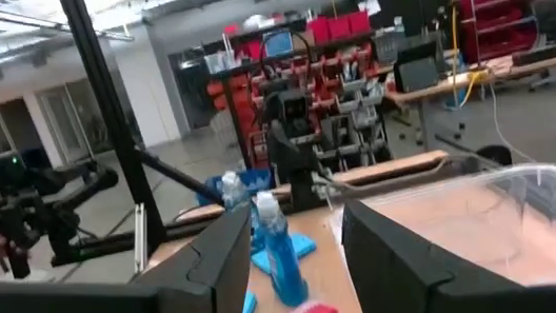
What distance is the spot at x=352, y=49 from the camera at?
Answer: approximately 2.26 meters
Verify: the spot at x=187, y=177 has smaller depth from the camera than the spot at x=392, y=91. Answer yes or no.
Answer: yes
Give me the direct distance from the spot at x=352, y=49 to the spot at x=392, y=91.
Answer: approximately 0.42 meters
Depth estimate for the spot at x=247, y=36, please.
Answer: approximately 4.01 meters
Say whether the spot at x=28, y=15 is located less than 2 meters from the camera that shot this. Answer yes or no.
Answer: no
